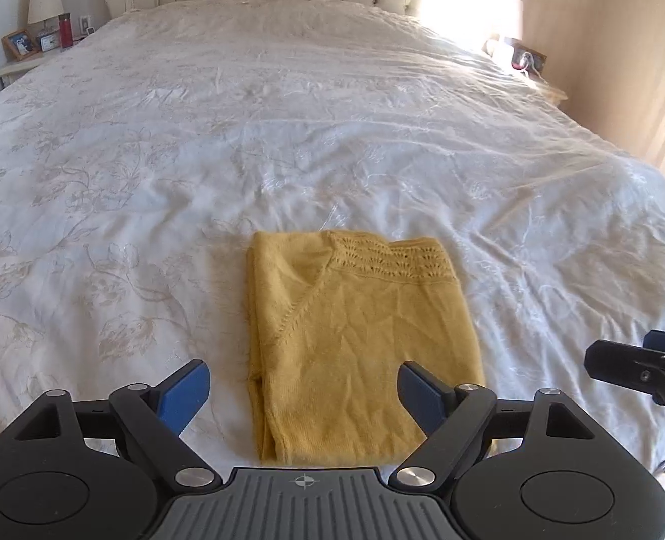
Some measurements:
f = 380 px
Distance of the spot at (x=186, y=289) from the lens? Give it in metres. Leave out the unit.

0.349

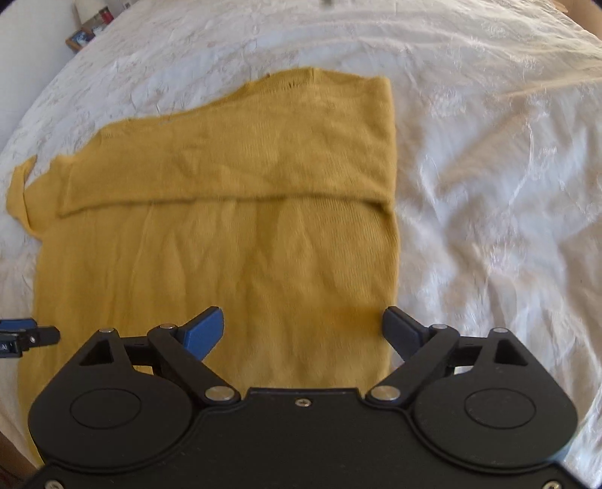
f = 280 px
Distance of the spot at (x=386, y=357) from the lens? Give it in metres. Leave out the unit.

0.138

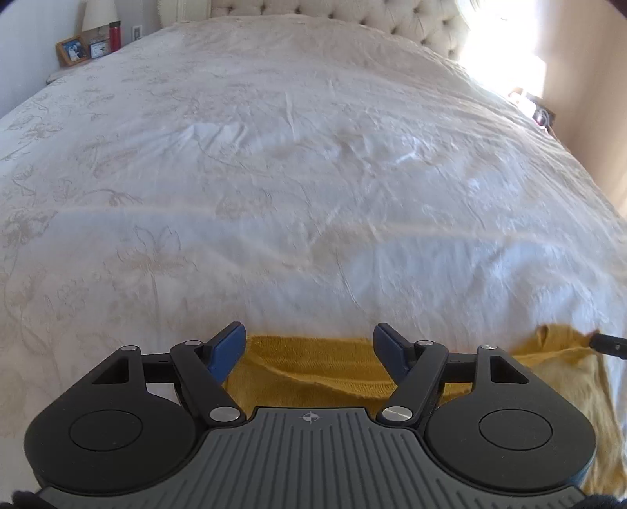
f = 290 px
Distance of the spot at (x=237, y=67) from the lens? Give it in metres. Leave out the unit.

0.573

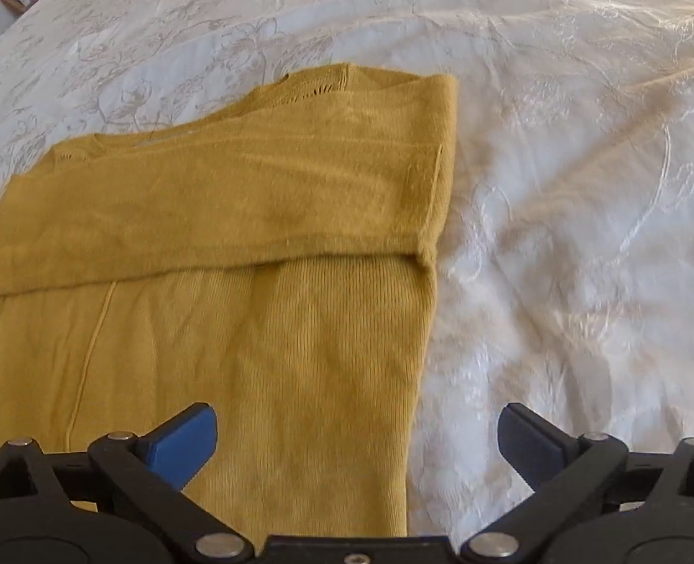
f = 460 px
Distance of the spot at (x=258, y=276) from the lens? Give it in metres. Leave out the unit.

0.244

